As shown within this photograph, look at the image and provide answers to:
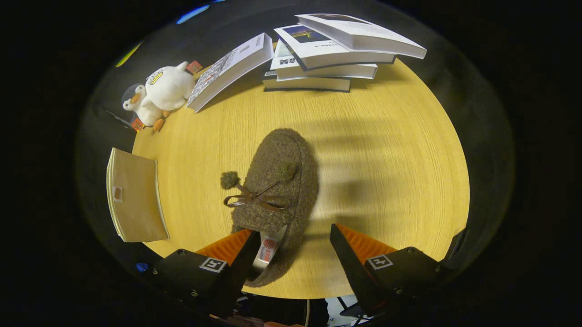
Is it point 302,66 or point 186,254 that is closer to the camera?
point 186,254

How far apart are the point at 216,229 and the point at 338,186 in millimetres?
236

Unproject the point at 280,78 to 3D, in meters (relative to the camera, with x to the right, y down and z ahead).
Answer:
(-0.024, -0.177, 0.209)

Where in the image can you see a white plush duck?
(161, 93)

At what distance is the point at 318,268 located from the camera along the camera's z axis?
185 mm

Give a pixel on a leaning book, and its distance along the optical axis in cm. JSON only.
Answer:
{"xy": [227, 72], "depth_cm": 19.7}

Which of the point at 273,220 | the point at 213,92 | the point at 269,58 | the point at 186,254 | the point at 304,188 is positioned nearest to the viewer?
the point at 186,254

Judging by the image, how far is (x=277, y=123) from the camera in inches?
9.32

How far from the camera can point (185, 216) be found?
256 millimetres

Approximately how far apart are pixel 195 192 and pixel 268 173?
211 millimetres

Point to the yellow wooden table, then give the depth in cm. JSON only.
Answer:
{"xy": [386, 172], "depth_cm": 18.8}

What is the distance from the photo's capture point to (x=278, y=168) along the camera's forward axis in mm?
152

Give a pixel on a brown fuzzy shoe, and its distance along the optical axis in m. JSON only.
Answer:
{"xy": [277, 181], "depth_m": 0.147}

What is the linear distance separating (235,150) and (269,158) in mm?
120

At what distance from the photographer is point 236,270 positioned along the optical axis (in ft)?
0.245

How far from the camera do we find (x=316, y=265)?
187 mm

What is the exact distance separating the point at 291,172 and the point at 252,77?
0.291 meters

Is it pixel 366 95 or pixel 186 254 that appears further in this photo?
pixel 366 95

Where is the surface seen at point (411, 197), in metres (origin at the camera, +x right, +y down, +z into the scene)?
(0.177, 0.049, 0.172)

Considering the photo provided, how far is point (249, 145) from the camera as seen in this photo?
242mm

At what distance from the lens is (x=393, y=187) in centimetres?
18.2
